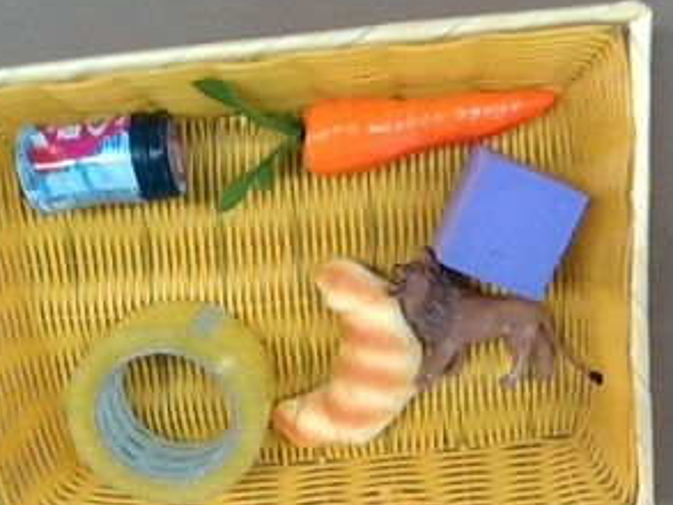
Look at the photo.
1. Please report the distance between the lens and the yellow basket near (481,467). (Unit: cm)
55.2 centimetres
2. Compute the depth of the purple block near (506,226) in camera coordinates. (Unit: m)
0.467 metres
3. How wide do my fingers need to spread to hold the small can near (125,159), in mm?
43 millimetres
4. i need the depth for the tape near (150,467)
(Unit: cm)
52.0 centimetres
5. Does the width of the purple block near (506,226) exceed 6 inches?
nope
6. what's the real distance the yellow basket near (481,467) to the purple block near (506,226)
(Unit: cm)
16.4 centimetres
